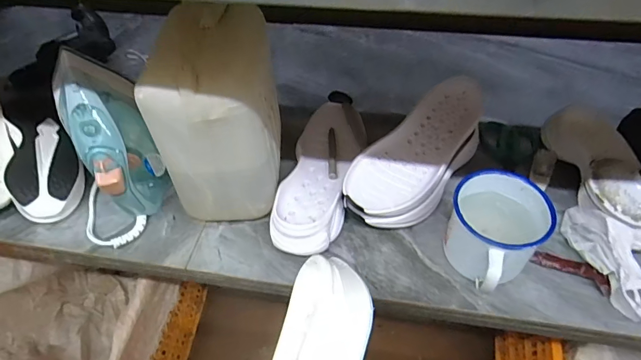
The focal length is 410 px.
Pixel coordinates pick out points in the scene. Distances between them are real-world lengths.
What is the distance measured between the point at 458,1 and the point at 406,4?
0.027 metres

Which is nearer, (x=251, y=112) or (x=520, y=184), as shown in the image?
(x=251, y=112)

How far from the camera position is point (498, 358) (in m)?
1.187

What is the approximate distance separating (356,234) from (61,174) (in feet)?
1.404

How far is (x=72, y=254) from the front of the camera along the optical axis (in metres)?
0.555

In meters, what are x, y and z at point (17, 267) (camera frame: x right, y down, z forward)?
(-0.791, 0.229, 1.062)

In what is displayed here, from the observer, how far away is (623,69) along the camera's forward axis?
818 mm

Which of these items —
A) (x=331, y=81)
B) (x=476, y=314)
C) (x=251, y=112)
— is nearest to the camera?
(x=251, y=112)

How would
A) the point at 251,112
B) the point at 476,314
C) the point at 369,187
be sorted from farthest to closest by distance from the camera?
the point at 369,187 → the point at 476,314 → the point at 251,112

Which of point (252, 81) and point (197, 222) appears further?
point (197, 222)

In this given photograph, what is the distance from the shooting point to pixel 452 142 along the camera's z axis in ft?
1.876

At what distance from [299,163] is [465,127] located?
24.4cm

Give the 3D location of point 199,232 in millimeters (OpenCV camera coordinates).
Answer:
(-169, 73, 564)

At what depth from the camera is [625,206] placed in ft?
1.645

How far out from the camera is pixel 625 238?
1.598 feet

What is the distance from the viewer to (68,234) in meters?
0.568

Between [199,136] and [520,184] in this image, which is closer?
[199,136]

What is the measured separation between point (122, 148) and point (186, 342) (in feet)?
3.202

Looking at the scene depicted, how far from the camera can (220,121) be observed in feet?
1.384

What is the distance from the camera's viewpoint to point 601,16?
213mm

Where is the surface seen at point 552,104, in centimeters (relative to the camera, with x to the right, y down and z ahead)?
(42.4, -13.8, 74.4)

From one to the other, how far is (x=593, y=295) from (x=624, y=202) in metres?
0.123

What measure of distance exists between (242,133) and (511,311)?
0.369 metres
